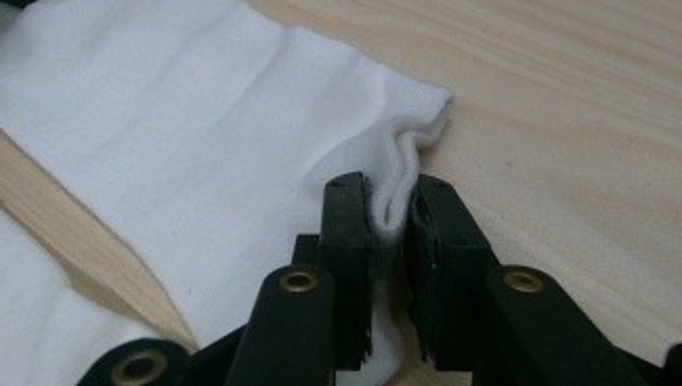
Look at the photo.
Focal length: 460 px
range the spot at (139, 66) to the cloth at (219, 131)	4.0 centimetres.
range the spot at (236, 212) to the spot at (626, 311)	9.2 centimetres.
range the spot at (223, 248) to the spot at (397, 19)	9.4 centimetres.
range the spot at (460, 118) to the spot at (299, 282)	8.0 centimetres.
the cloth at (219, 131) depth from viewpoint	11.7 centimetres.
larger camera distance the spot at (397, 19) or the spot at (626, 311)	The spot at (397, 19).
